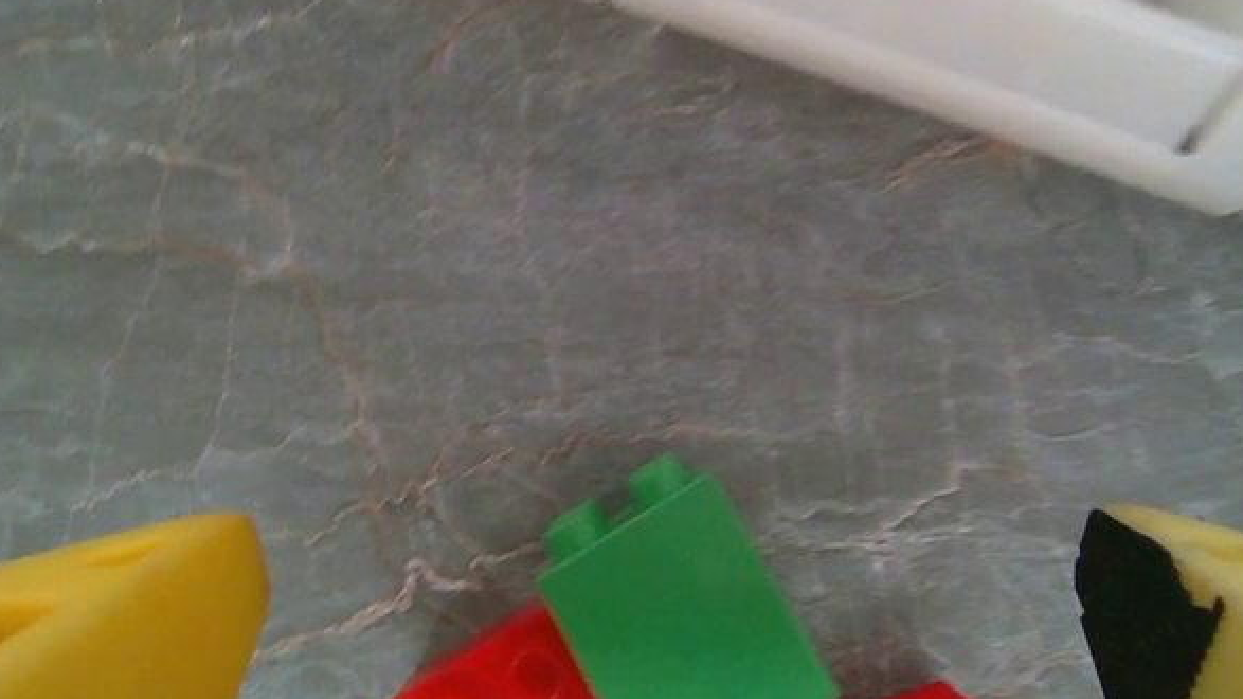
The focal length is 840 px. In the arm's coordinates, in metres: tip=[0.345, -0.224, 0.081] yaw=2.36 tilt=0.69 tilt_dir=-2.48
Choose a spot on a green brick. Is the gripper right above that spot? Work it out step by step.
Green brick: pixel (693, 651)
Going straight down, the gripper lands at: (640, 524)
Error right in the image ≈ 0.008 m
Error up in the image ≈ -0.018 m
Image right, in the arm's axes = (cos(yaw), sin(yaw)) = (cos(2.36), sin(2.36)) = (-0.710, 0.704)
Image up, in the arm's axes = (-sin(yaw), cos(yaw)) = (-0.704, -0.710)
Move = error right × image right + error up × image up = 0.008 × (-0.710, 0.704) + (-0.018) × (-0.704, -0.710) = (0.007, 0.018) m
Target = tip + move = (0.345, -0.224) + (0.007, 0.018) = (0.352, -0.206) m
Distance to move = √(0.007² + 0.018²) = 0.019 m
Lined up (within 0.02 m)? 0.019 < 0.02, so yes
